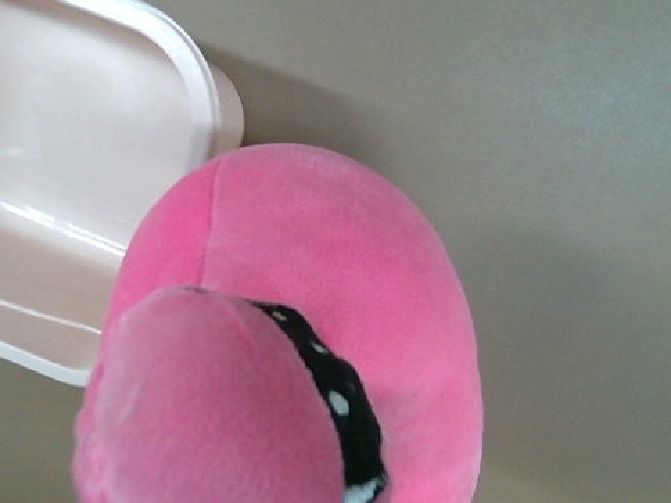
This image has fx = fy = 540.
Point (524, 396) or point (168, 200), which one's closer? Point (168, 200)
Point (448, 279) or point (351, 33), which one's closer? Point (448, 279)
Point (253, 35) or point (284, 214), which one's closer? Point (284, 214)
